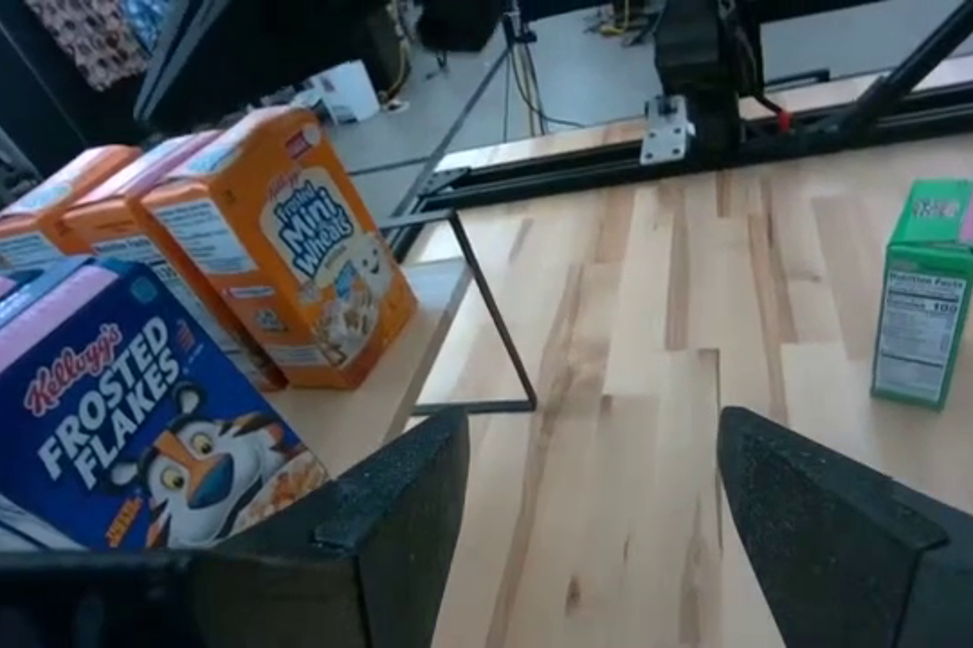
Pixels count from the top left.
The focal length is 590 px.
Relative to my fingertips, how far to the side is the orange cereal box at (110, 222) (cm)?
20.0 left
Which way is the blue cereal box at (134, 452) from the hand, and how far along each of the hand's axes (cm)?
14.0 left, 4.4 down and 6.3 forward
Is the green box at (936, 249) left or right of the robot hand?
right
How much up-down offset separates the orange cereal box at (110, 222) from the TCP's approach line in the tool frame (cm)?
1.3 up
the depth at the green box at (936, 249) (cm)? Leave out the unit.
29.8
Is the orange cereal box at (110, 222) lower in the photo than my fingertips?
no
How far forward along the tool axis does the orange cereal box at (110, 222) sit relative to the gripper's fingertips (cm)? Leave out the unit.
15.7
